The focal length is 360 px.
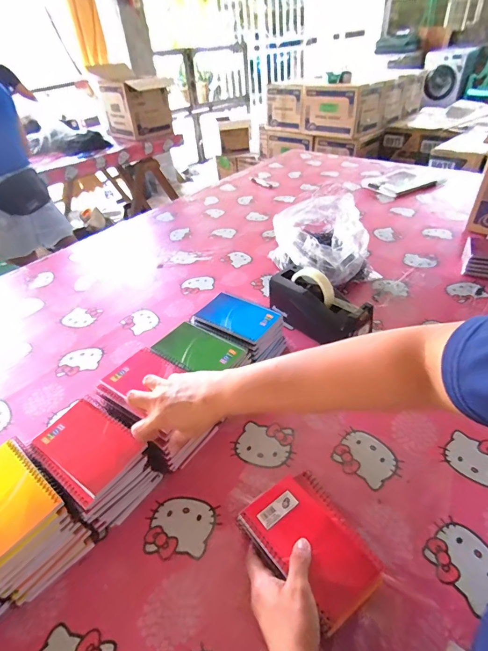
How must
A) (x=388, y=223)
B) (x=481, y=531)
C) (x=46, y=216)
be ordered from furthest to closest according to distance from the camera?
(x=46, y=216) > (x=388, y=223) > (x=481, y=531)

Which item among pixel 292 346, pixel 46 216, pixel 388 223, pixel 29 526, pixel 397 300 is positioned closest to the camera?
pixel 29 526

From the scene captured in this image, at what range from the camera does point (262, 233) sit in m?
1.059

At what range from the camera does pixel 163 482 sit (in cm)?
49.8

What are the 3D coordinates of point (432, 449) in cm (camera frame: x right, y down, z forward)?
(26.7, 17.6, 50.8)

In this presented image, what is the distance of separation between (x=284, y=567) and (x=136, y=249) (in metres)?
0.901

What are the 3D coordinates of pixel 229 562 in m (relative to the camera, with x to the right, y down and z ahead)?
(-0.017, 0.275, 0.415)

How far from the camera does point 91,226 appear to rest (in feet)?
7.567

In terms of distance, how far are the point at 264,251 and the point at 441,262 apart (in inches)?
17.08

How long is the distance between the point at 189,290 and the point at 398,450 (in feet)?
1.823

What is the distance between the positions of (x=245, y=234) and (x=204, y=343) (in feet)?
1.926

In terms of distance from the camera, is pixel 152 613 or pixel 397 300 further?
pixel 397 300

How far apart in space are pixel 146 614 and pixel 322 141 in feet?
8.795

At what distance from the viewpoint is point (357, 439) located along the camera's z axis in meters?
0.524

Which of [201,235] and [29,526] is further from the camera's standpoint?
[201,235]

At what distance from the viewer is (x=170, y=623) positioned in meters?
0.377

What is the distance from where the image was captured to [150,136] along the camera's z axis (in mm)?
2111

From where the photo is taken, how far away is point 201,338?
58.3 cm

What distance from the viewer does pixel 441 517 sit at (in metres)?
0.439

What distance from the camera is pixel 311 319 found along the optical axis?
2.222ft

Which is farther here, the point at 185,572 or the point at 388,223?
the point at 388,223

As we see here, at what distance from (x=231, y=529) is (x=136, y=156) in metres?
2.174

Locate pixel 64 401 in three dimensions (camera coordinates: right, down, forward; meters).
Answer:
(-0.308, 0.130, 0.615)
